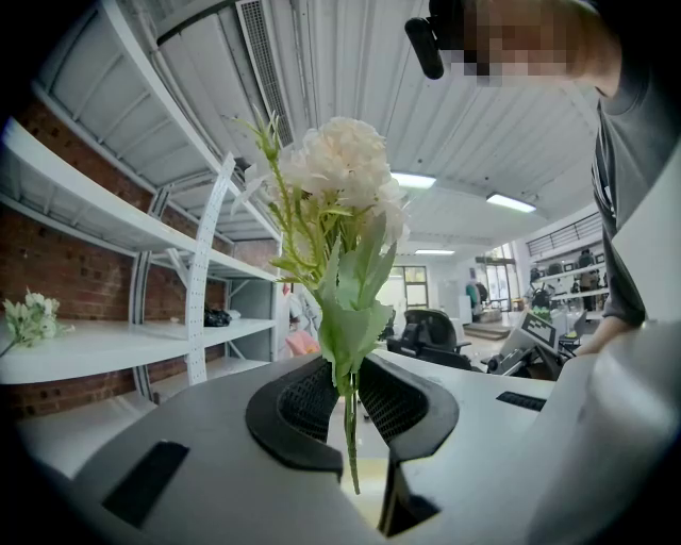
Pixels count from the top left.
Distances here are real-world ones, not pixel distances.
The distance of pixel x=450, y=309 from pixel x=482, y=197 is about 4.01 metres.
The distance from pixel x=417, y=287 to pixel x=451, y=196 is 3.45 metres.
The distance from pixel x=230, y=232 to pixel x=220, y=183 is 0.87 metres.
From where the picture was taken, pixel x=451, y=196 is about 2.21 metres away.
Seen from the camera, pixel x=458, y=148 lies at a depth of 1.35 metres.
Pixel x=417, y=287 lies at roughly 5.07 metres from the camera.
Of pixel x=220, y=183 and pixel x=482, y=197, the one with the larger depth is pixel x=482, y=197.
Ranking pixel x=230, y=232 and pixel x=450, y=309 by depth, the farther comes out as pixel x=450, y=309.
